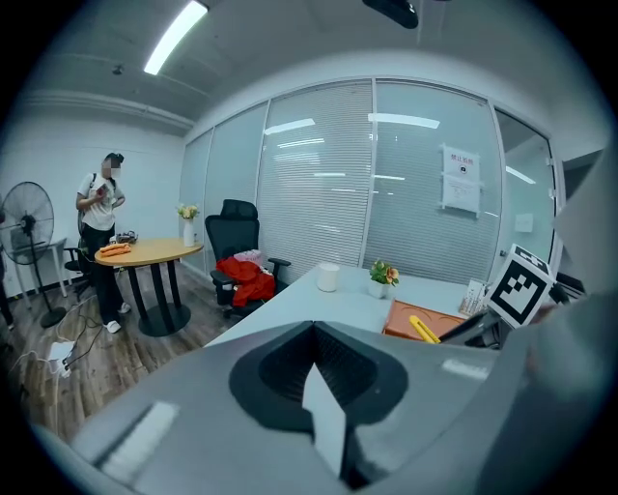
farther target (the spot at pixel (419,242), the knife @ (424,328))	spot at pixel (419,242)
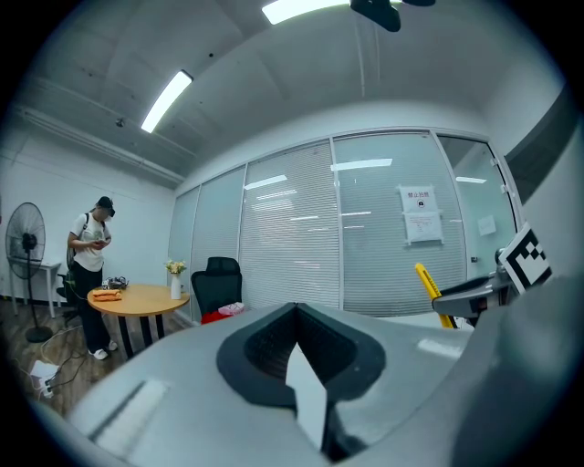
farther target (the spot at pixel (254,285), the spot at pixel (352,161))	spot at pixel (254,285)
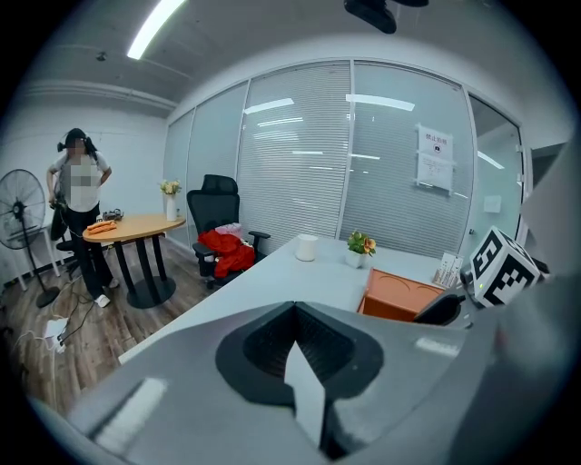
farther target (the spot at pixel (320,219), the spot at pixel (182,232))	spot at pixel (182,232)
